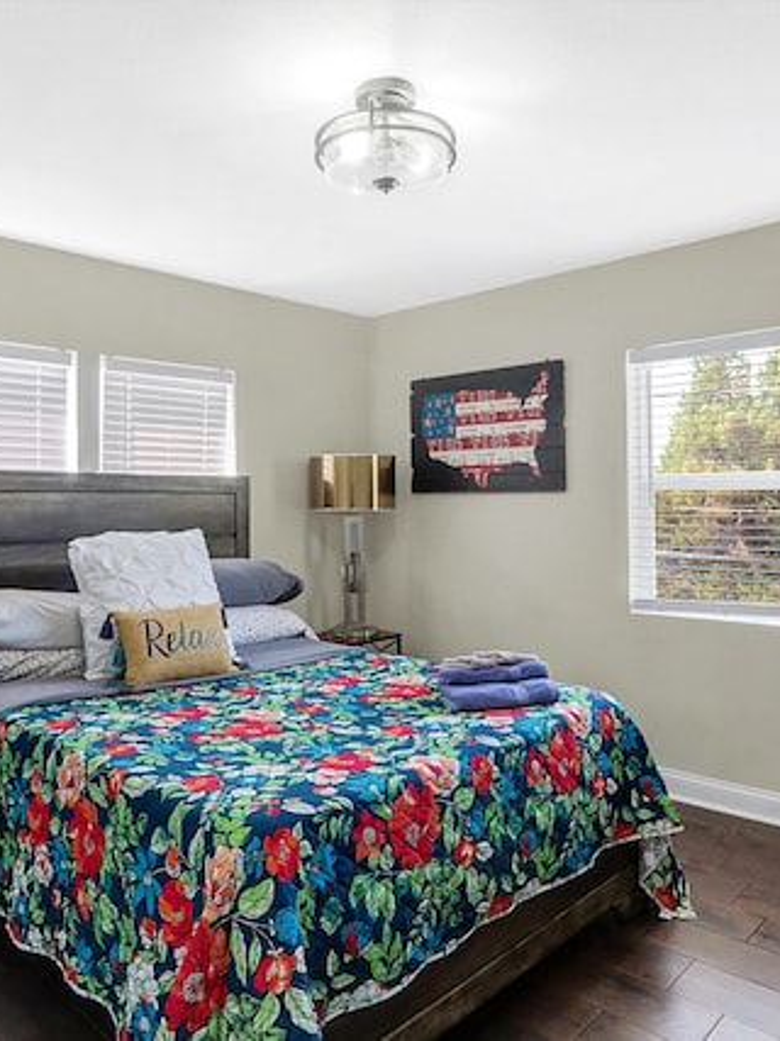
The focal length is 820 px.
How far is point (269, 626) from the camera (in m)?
3.445
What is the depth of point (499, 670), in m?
2.548
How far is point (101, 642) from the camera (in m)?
2.781
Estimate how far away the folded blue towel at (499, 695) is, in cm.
243.8
